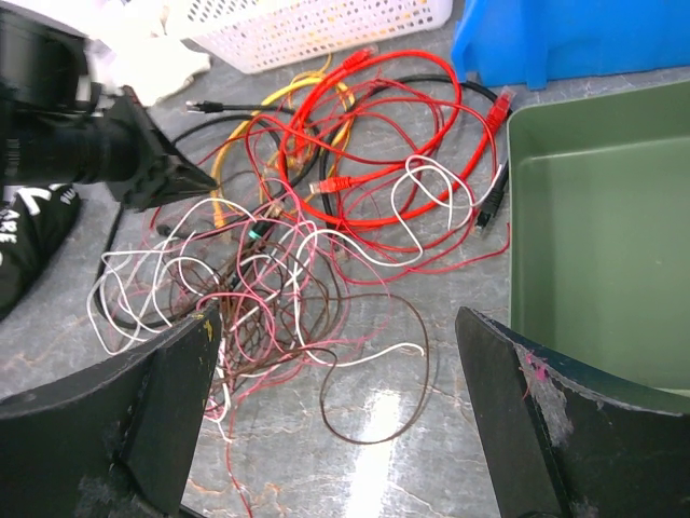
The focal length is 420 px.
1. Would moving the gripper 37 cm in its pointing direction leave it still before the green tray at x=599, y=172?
no
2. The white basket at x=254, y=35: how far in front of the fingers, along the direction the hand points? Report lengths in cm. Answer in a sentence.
Along where the gripper points, the separation between its tips and the white basket is 41.1 cm.
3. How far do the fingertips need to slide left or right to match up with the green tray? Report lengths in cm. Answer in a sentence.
The arm's lateral step to align the jaws with the green tray is 19.8 cm right.
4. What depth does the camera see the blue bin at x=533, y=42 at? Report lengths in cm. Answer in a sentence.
The camera is separated from the blue bin by 32.6 cm.
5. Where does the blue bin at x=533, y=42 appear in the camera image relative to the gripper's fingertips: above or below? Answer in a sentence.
The blue bin at x=533, y=42 appears above the gripper's fingertips in the camera image.
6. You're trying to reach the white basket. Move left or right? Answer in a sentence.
Relative to the end effector, the white basket falls on the left.
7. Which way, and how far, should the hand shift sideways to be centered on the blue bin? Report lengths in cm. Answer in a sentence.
The left/right displacement of the blue bin relative to the tool tip is 15.2 cm right.
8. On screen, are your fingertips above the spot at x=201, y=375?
Yes.
